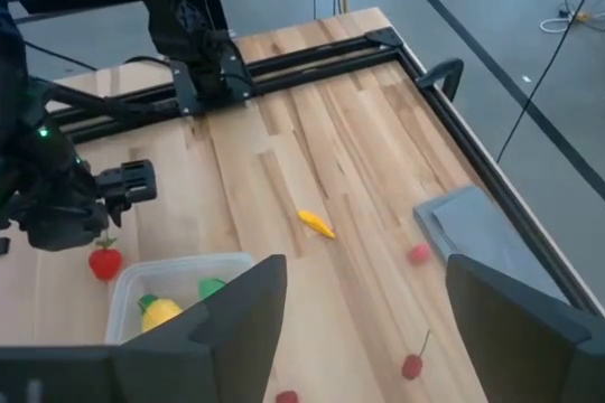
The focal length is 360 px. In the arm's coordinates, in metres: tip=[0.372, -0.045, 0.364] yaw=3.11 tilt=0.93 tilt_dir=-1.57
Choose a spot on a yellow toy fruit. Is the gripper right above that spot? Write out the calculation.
Yellow toy fruit: at (159, 309)
Where the gripper would land: (359, 390)
Gap right in the image ≈ -0.241 m
Gap up in the image ≈ 0.084 m
Image right, in the arm's axes = (cos(yaw), sin(yaw)) = (cos(3.11), sin(3.11)) = (-1.000, 0.032)
Image up, in the arm's axes = (-sin(yaw), cos(yaw)) = (-0.032, -1.000)
Move = gap right × image right + gap up × image up = -0.241 × (-1.000, 0.032) + 0.084 × (-0.032, -1.000) = (0.238, -0.092) m
Target = tip + move = (0.372, -0.045) + (0.238, -0.092) = (0.610, -0.137) m
Length of the move = √(0.238² + (-0.092)²) = 0.255 m
Lined up (within 0.02 m)? 0.255 ≥ 0.02, so no
